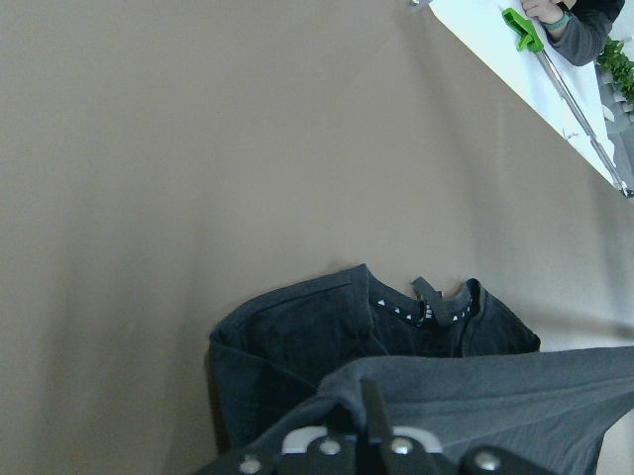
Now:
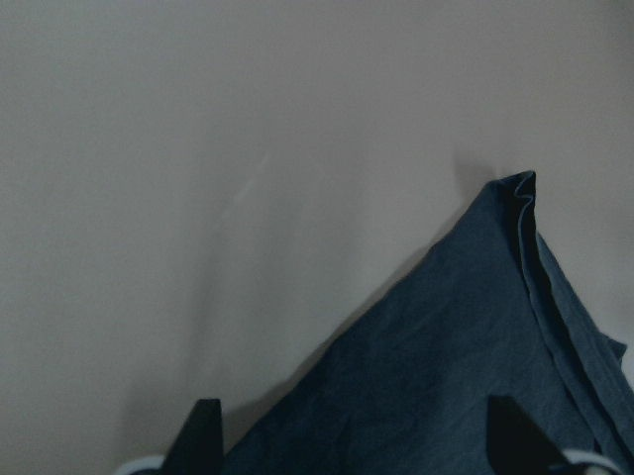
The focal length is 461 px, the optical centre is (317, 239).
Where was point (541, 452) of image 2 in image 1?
on the gripper
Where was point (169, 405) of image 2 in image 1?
out of view
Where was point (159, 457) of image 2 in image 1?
out of view
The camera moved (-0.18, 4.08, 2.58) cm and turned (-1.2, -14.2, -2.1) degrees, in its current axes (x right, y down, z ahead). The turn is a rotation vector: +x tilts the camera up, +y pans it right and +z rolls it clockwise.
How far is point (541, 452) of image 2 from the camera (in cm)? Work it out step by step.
Match in image 1: it moves with the camera, so can't triangulate
Depth by eye ≈ 11.4 cm
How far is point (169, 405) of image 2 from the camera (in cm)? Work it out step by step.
Match in image 1: out of view, so can't triangulate
Depth by eye ≈ 19.0 cm
